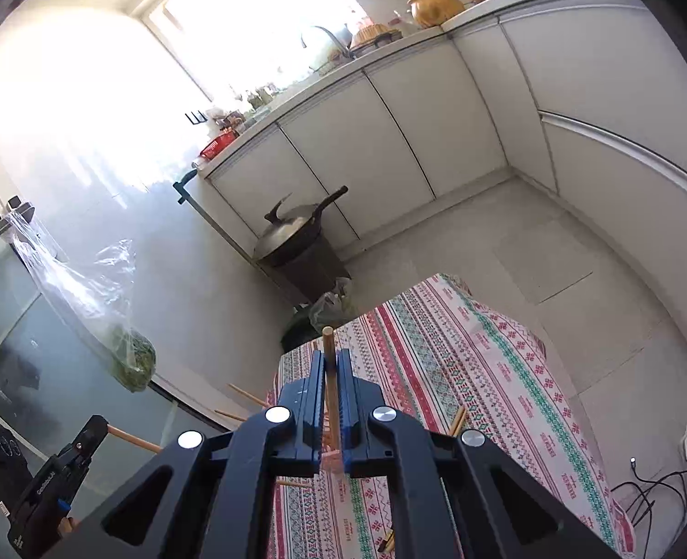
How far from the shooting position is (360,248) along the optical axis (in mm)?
1349

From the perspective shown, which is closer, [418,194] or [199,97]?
[418,194]

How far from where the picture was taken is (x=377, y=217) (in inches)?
49.28

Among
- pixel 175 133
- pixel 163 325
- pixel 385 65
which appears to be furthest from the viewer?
pixel 175 133

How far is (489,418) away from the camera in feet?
1.088

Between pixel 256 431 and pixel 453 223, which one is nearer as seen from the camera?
pixel 256 431

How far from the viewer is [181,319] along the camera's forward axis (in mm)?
703

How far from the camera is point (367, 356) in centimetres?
54.7

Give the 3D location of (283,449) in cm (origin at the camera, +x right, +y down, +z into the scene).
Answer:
(-1.6, 4.6, 6.6)

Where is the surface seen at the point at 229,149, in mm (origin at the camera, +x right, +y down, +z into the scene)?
(-467, -547, 1023)

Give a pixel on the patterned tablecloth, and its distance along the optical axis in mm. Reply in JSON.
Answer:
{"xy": [474, 377], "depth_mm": 395}

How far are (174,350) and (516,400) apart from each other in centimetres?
76.0

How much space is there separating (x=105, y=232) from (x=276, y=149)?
0.735 m

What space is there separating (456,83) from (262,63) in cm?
112.5

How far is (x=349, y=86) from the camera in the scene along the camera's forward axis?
90.3 centimetres

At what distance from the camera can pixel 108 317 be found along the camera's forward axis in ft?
1.010

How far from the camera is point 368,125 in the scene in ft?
3.277

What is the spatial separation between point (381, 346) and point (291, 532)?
399mm

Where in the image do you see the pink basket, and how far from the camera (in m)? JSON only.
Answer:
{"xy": [332, 460], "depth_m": 0.346}
